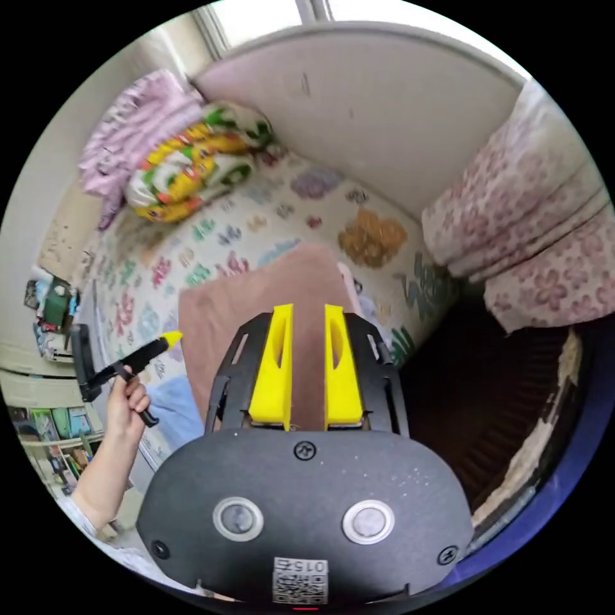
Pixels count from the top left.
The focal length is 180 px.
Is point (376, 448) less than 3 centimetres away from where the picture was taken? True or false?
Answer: false
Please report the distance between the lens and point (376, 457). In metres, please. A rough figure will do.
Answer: 0.04 metres
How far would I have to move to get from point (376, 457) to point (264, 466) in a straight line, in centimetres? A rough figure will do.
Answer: 3 centimetres
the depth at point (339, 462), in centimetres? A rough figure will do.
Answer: 4 centimetres
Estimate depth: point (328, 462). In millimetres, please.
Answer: 42 millimetres
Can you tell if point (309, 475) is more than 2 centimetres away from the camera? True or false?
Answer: true
